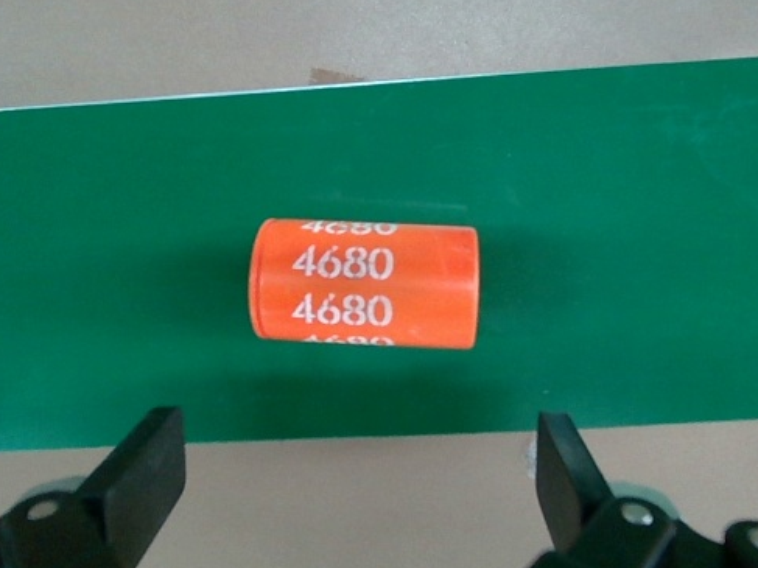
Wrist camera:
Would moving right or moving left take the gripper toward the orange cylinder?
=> left
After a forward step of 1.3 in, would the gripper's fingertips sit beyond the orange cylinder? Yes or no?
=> No
